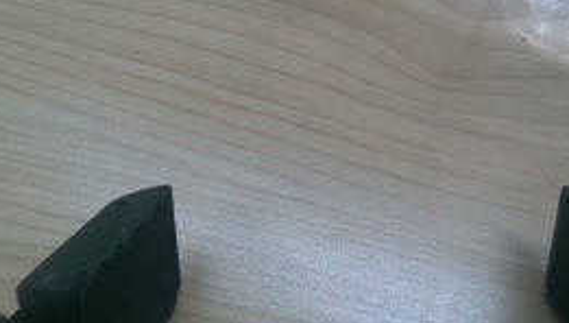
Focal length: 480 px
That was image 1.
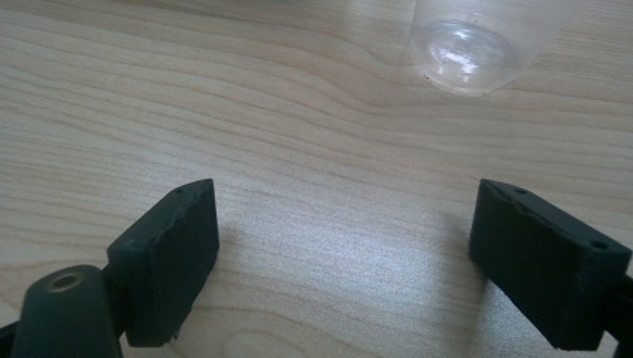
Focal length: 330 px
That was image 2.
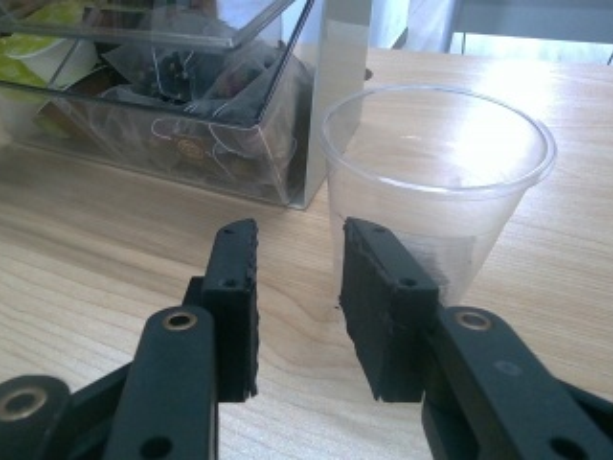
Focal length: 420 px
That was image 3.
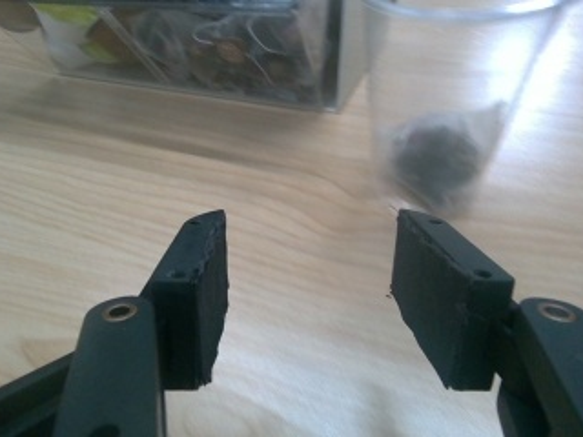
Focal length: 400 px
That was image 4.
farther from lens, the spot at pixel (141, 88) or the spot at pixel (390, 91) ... the spot at pixel (141, 88)
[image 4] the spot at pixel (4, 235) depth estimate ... 7.9 in
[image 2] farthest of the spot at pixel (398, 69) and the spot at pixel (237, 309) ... the spot at pixel (398, 69)
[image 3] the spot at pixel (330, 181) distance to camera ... 5.2 in
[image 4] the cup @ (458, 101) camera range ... 5.5 in
